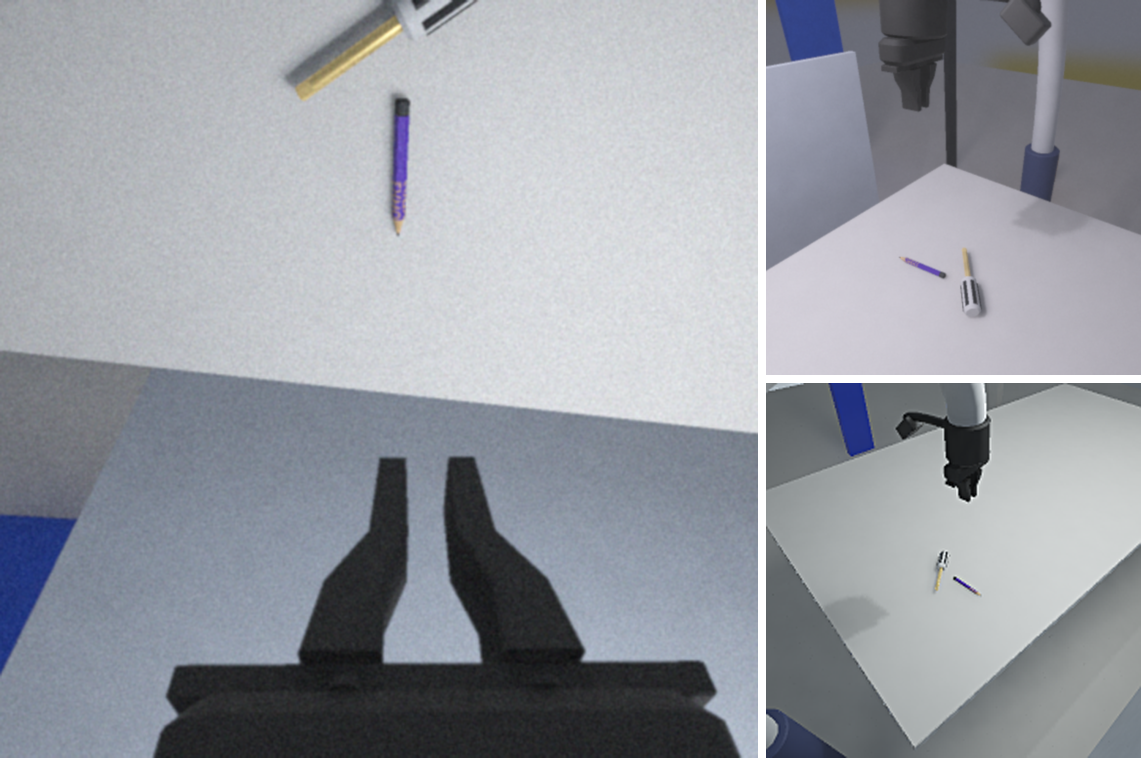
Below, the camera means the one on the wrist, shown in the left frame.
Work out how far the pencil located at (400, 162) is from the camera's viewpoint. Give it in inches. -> 13.2 inches.
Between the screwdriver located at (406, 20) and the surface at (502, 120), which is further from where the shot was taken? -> The surface at (502, 120).
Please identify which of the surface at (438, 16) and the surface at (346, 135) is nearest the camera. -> The surface at (438, 16).
